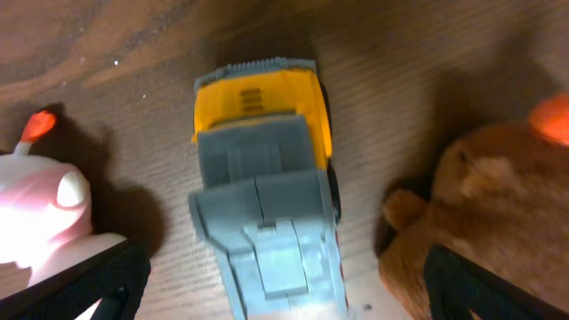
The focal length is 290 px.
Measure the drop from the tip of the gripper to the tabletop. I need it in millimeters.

~77 millimeters

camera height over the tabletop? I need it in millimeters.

~159 millimeters

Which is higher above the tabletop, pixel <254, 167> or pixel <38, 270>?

pixel <254, 167>

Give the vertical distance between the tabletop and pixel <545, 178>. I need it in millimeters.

~55 millimeters

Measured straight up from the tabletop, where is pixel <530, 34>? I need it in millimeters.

~0 millimeters

